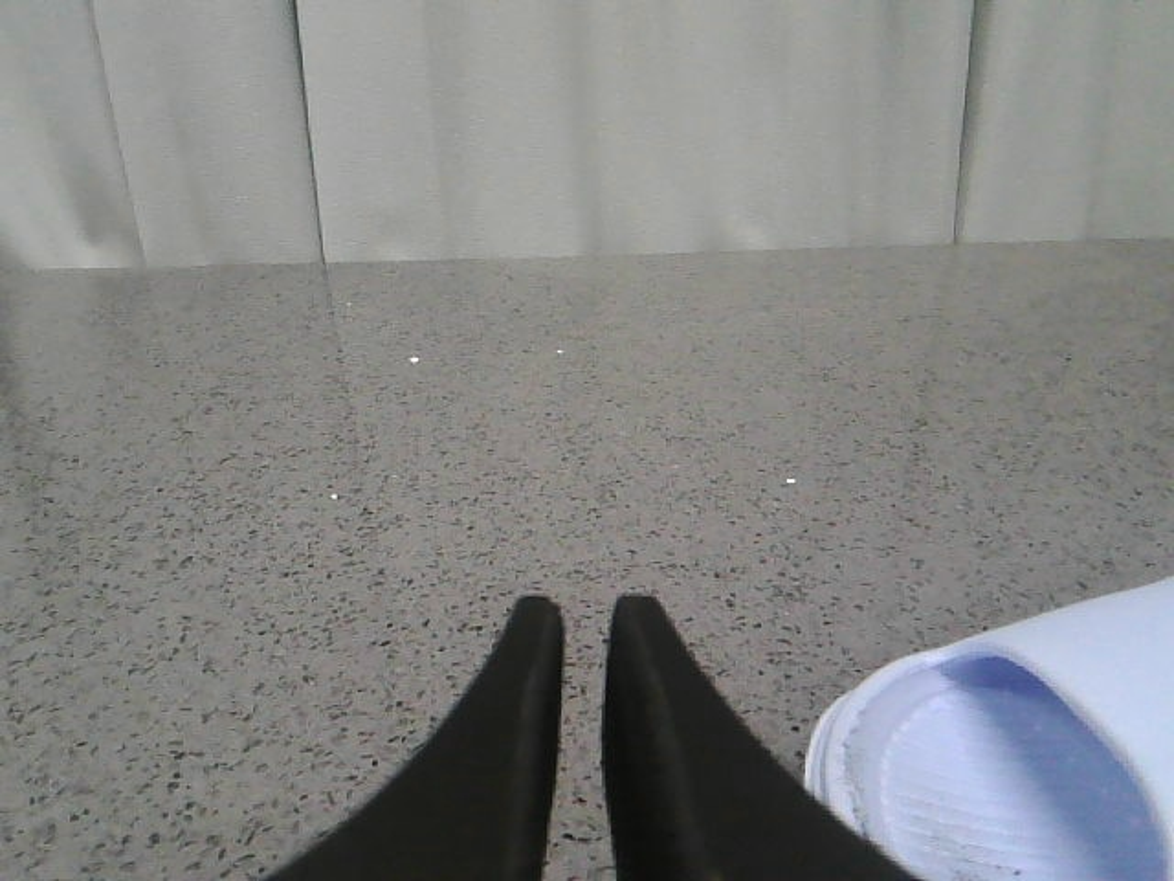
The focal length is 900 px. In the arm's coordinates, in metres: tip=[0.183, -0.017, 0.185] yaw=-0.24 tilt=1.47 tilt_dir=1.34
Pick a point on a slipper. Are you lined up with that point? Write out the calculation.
Slipper: at (1028, 753)
Where the gripper would land if lowered straight down: below the picture
Error right in the picture ≈ 0.090 m
Error up in the picture ≈ 0.048 m
Picture right, in the arm's axes = (cos(yaw), sin(yaw)) = (cos(-0.24), sin(-0.24)) = (0.971, -0.238)
Picture up, in the arm's axes = (-sin(yaw), cos(yaw)) = (0.238, 0.971)
Move = error right × picture right + error up × picture up = 0.090 × (0.971, -0.238) + 0.048 × (0.238, 0.971) = (0.099, 0.025) m
New position = tip + move = (0.183, -0.017) + (0.099, 0.025) = (0.282, 0.008) m
Distance to move = √(0.099² + 0.025²) = 0.102 m
Lined up (within 0.02 m)? 0.102 ≥ 0.02, so no
